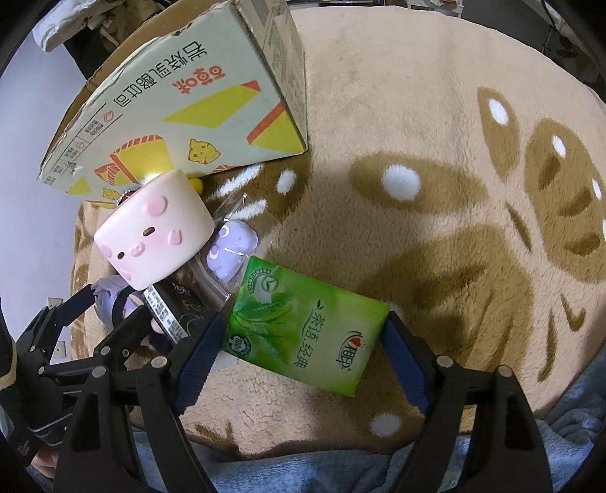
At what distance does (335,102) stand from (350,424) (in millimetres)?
231

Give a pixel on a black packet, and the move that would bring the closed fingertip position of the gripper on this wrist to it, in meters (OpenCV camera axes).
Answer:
[171, 307], offset (-0.078, -0.004, -0.010)

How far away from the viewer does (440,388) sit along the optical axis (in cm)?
5.9

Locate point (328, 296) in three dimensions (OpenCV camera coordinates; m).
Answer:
(0.012, 0.021, 0.105)

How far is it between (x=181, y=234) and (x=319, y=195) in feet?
0.286

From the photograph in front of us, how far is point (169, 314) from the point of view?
0.383 ft

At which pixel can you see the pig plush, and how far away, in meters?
(152, 235), 0.110 meters

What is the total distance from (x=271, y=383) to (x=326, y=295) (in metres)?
0.078

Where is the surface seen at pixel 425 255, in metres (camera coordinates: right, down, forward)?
(0.072, 0.002, 0.123)

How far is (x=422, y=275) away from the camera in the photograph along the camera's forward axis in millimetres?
122

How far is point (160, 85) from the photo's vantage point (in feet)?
0.234

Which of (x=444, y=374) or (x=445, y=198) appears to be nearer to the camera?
(x=444, y=374)

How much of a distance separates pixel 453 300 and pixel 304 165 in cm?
12.7

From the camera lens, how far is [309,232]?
143 millimetres

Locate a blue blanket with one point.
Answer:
(303,474)

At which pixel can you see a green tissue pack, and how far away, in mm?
(303,326), 104 mm

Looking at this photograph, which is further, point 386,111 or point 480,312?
point 386,111

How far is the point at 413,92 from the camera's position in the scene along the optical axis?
13.8cm

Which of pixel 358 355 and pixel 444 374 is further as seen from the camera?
pixel 358 355

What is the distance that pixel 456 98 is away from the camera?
126 mm

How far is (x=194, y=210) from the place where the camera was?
0.132m

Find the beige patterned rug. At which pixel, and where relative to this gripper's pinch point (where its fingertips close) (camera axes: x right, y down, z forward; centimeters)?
(417, 114), offset (8.4, -13.7, 0.6)
